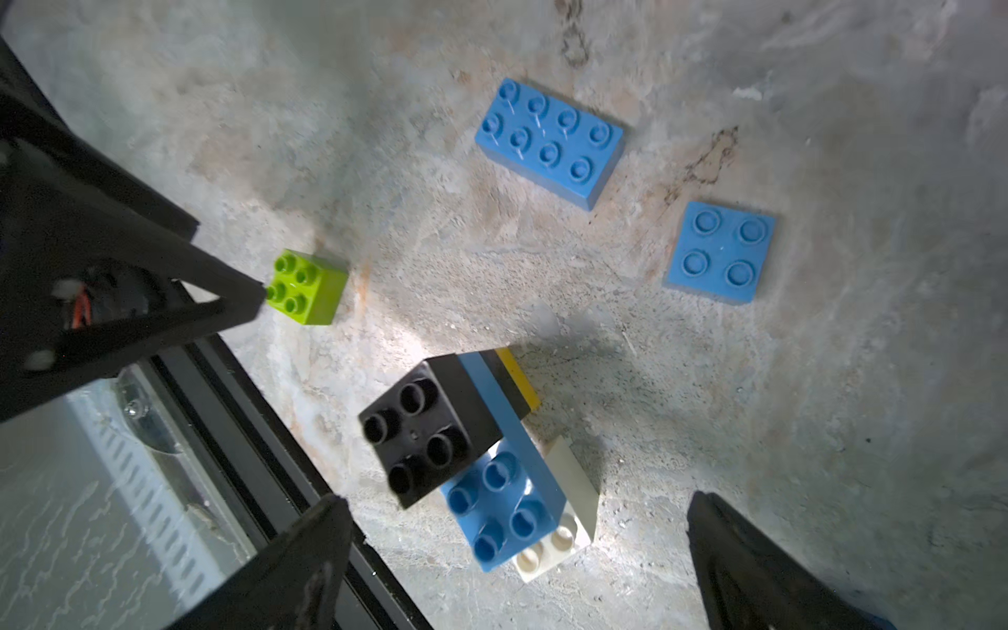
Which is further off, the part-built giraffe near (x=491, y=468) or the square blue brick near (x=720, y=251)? The square blue brick
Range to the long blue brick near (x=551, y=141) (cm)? 15.5 cm
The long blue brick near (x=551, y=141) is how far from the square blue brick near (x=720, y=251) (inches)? 3.2 in
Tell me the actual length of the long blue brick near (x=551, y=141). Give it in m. 0.062 m
